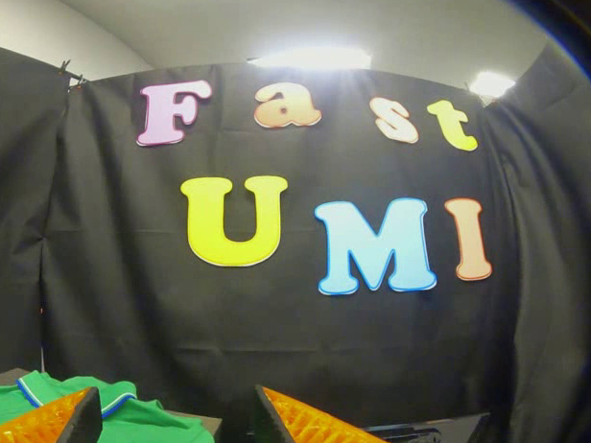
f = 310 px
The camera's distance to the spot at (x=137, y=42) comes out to 83.3 inches.
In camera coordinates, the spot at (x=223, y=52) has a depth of 97.1 inches.
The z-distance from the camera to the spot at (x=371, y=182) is 39.5 inches.
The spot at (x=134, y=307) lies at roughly 32.8 inches from the camera.
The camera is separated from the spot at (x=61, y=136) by 34.7 inches.
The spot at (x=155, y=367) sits 31.6 inches from the camera.
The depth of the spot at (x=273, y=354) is 32.9 inches.
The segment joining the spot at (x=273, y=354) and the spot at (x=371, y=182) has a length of 26.5 inches.
